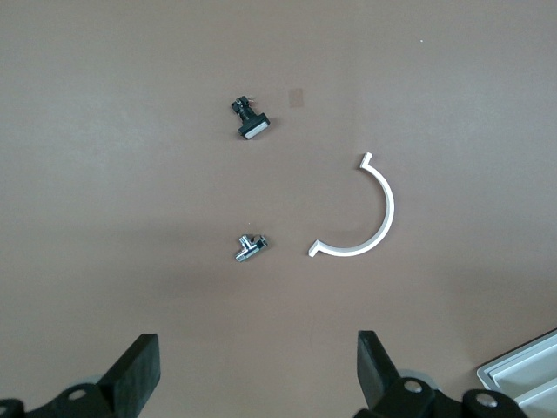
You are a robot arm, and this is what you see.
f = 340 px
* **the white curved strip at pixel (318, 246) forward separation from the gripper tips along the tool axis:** 16 inches.
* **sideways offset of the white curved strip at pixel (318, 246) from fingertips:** 3 inches to the right.
